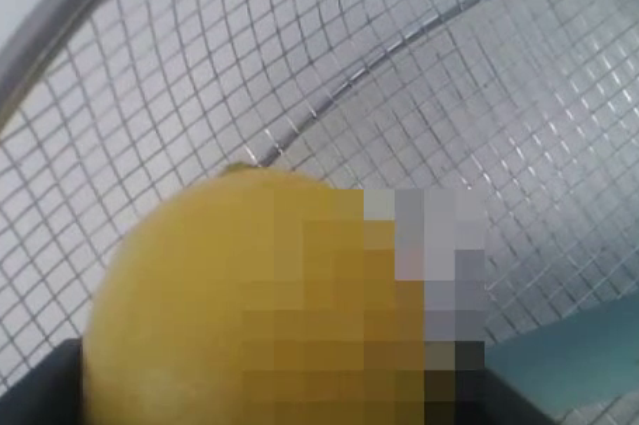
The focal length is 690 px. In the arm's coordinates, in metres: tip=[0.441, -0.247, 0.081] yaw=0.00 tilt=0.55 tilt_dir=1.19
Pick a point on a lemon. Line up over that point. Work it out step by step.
Lemon: at (238, 362)
Going straight down, the gripper lands at: (258, 387)
Gap right in the image ≈ -0.010 m
Gap up in the image ≈ 0.007 m
Image right, in the arm's axes = (cos(yaw), sin(yaw)) = (cos(0.00), sin(0.00)) = (1.000, 0.000)
Image up, in the arm's axes = (-sin(yaw), cos(yaw)) = (0.000, 1.000)
Move = gap right × image right + gap up × image up = -0.010 × (1.000, 0.000) + 0.007 × (0.000, 1.000) = (-0.010, 0.007) m
Goal = tip + move = (0.441, -0.247) + (-0.010, 0.007) = (0.431, -0.240) m
Length of the move = √((-0.010)² + 0.007²) = 0.012 m
Already lined up (within 0.02 m)? 0.012 < 0.02, so yes
